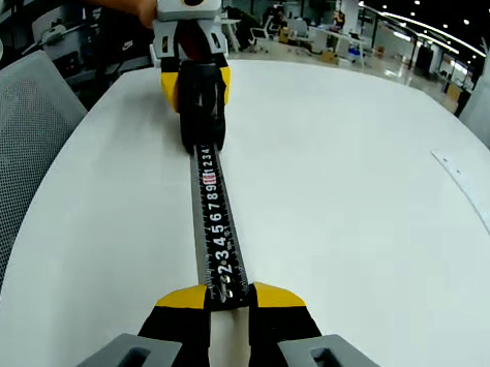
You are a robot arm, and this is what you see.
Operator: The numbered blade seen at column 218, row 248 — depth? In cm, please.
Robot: 13.3
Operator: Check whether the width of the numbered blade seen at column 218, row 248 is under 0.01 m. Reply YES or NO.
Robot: NO.
